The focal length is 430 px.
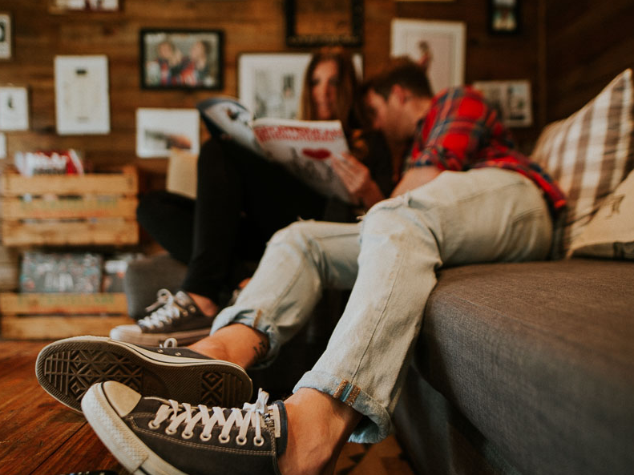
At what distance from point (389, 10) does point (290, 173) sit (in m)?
1.33

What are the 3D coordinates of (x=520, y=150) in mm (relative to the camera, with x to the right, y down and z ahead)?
(947, -404, 2031)

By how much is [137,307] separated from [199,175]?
0.43 m

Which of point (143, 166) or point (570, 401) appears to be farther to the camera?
point (143, 166)

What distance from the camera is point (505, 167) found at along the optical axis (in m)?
1.01

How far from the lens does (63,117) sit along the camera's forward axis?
2.17m

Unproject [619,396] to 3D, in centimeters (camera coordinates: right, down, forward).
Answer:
(21, 11, 29)

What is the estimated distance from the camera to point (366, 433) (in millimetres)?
583

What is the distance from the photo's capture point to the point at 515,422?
0.41 metres

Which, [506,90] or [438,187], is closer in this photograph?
[438,187]

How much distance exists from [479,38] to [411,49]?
0.37 metres

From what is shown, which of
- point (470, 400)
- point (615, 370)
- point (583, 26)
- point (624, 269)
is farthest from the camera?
point (583, 26)

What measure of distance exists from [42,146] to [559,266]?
2349mm

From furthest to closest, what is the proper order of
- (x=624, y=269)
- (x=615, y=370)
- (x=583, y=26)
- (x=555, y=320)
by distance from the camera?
(x=583, y=26), (x=624, y=269), (x=555, y=320), (x=615, y=370)

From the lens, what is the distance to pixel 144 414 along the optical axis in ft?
1.58

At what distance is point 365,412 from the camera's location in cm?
55

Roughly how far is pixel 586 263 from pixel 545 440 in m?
0.63

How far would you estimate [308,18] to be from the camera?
2.18m

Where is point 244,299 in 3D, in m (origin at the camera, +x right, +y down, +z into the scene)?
(-0.14, 0.12, 0.84)

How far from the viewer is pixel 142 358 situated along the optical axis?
1.94ft

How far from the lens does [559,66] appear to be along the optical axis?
6.81ft

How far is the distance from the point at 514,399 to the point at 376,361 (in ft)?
0.66

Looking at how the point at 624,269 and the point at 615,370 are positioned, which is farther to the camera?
the point at 624,269
